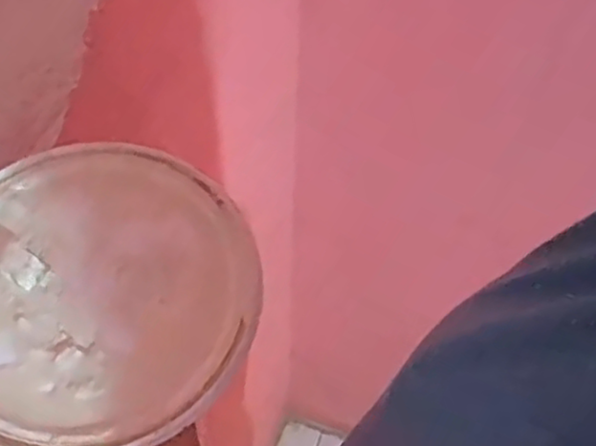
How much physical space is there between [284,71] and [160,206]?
1.012 metres

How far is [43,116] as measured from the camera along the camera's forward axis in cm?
46.7

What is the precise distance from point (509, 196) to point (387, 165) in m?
0.256

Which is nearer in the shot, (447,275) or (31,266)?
(31,266)

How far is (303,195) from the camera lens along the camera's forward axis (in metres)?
1.674

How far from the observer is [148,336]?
346 millimetres

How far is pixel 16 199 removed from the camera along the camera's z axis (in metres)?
0.385

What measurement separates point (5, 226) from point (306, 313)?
1633 millimetres

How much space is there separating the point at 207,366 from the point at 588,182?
1.264m

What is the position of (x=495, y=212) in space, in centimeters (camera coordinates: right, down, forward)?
(42.2, -2.3, 157.8)

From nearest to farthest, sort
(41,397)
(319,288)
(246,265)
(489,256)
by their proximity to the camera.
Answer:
(41,397), (246,265), (489,256), (319,288)

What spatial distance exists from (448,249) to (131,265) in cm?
142.4

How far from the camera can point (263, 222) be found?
174.9 cm

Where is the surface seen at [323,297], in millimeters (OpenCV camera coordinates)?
(67, 204, 1926)

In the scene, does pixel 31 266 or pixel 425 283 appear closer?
pixel 31 266

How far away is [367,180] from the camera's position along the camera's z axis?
159.8 centimetres

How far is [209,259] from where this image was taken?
0.368 meters

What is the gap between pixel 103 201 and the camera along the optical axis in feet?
1.256

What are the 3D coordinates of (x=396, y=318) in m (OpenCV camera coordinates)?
(0.261, 0.259, 1.932)

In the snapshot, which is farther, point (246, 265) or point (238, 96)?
point (238, 96)

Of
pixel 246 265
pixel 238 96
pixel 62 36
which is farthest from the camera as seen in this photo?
pixel 238 96

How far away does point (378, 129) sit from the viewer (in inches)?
56.72

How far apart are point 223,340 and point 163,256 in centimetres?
6.0
